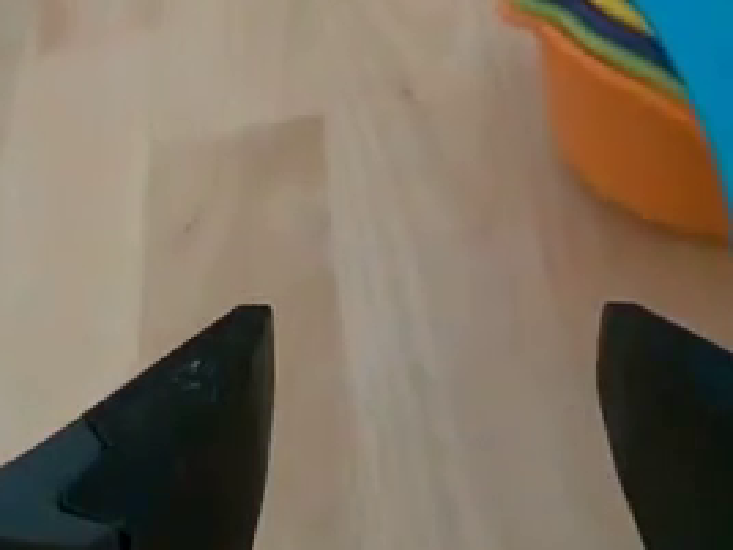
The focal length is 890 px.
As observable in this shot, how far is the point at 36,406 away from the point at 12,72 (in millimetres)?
119

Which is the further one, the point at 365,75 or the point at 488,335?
the point at 365,75

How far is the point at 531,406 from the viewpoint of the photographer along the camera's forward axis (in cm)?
18.2

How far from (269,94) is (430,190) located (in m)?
0.059

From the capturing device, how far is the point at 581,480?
0.172 m

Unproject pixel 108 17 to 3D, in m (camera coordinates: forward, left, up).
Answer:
(0.277, 0.083, 0.082)

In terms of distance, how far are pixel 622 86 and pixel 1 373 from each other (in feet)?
0.512

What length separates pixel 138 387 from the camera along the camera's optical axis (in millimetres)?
85

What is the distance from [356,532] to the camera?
0.579ft

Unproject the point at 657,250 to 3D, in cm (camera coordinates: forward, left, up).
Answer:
(19.2, -6.3, 0.6)

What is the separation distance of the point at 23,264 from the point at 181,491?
17.3cm

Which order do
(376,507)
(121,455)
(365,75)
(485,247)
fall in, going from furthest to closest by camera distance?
(365,75) > (485,247) > (376,507) > (121,455)

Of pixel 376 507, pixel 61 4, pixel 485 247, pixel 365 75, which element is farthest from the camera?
pixel 61 4

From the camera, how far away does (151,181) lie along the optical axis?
0.772 ft

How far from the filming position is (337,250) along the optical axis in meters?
0.212

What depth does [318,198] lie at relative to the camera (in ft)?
0.724

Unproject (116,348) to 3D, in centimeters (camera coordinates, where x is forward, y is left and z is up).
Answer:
(21.0, 5.9, -1.7)

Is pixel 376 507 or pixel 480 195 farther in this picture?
pixel 480 195

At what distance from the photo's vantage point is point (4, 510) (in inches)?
2.42

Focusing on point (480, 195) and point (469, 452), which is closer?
point (469, 452)

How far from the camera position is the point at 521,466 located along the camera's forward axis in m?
0.176

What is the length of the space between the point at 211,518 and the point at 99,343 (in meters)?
0.136

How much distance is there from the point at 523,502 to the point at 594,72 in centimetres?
8.2
